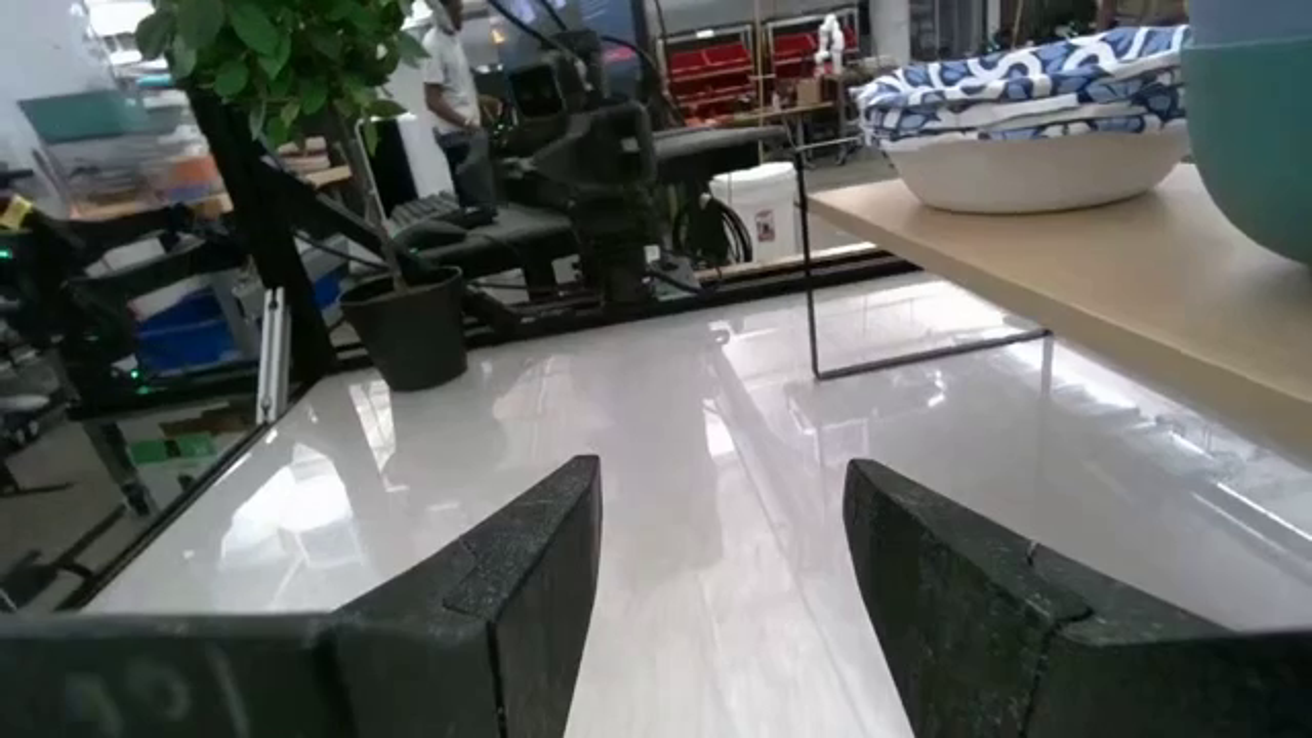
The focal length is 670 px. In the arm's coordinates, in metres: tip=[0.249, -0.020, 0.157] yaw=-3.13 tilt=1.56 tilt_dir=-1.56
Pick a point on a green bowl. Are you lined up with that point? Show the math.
Green bowl: pixel (1245, 78)
Spot straight below the gripper: below the image
Offset right in the image ≈ 0.165 m
Offset up in the image ≈ 0.107 m
Image right, in the arm's axes = (cos(yaw), sin(yaw)) = (cos(-3.13), sin(-3.13)) = (-1.000, -0.012)
Image up, in the arm's axes = (-sin(yaw), cos(yaw)) = (0.012, -1.000)
Move = offset right × image right + offset up × image up = 0.165 × (-1.000, -0.012) + 0.107 × (0.012, -1.000) = (-0.164, -0.109) m
Goal = tip + move = (0.249, -0.020) + (-0.164, -0.109) = (0.085, -0.129) m
Length of the move = √((-0.164)² + (-0.109)²) = 0.197 m
Lined up (within 0.02 m)? 0.197 ≥ 0.02, so no
